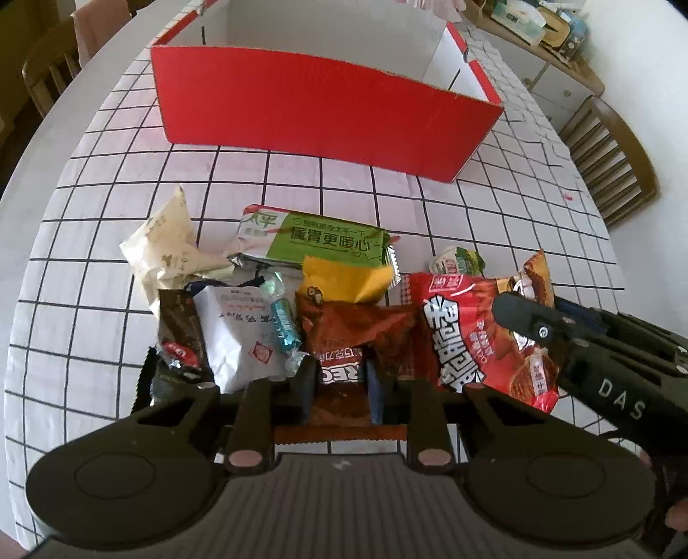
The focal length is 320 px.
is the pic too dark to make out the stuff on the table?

No, it's lit well enough to make out the items on the table clearly.

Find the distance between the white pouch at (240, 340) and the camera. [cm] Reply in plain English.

Somewhere near 16 centimetres.

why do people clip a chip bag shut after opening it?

It keeps air and moisture out so the chips stay crisp longer.

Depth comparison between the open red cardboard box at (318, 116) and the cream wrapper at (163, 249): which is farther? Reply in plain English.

The open red cardboard box.

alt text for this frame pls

A black robot gripper reaches over a pile of snack packets on a checked tablecloth, with an open box behind them.

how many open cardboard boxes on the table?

There is one open cardboard box.

